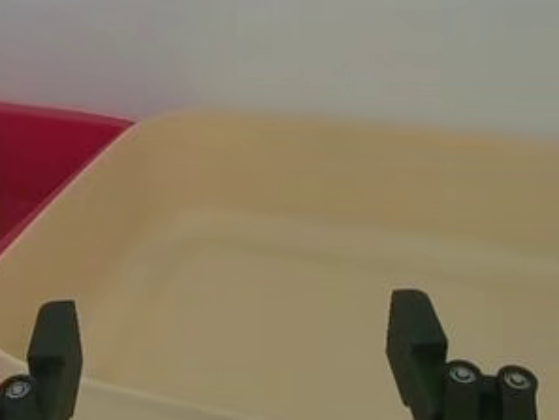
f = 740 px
> Say the depth of pixel (503, 153). (Unit: centimeters) A rough figure will do.
44 cm
> How far away from the viewer does pixel (226, 155) sit in centimeters? A rough figure will do.
46 cm
> Between pixel (462, 91) and pixel (15, 362), what's closest to the camera?
Pixel (15, 362)
> Is pixel (251, 392) nearer the camera than pixel (277, 225) is?
Yes
> Give the 3D distance separating pixel (462, 91) and pixel (251, 392). (Unit: centimeters) A rough figure will do.
21 cm
> pixel (258, 59) further than 25 cm from cam
Yes
